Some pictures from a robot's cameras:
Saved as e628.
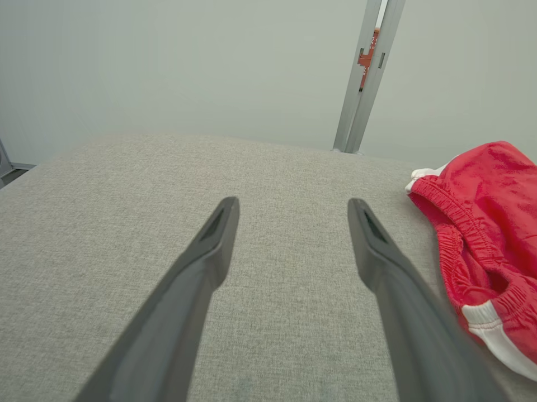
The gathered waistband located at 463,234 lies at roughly 24.6 centimetres from the camera.
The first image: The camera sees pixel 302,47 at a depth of 62.5 centimetres.
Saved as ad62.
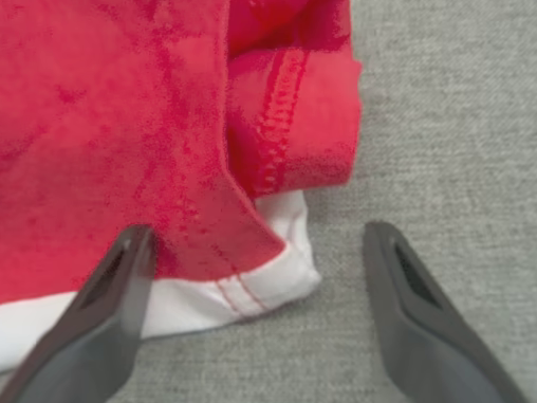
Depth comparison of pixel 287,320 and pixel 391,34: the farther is pixel 391,34.
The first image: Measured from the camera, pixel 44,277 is 21.2 centimetres away.
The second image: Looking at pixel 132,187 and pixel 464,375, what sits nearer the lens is pixel 464,375.
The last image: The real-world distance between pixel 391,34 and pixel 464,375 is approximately 8.8 centimetres.
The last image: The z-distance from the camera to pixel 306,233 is 10.6 centimetres.
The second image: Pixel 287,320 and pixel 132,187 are 3.9 centimetres apart.
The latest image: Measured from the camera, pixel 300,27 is 12.0 centimetres away.
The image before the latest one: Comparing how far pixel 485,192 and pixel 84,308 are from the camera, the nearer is pixel 84,308.
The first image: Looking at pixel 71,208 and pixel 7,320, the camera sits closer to pixel 7,320.
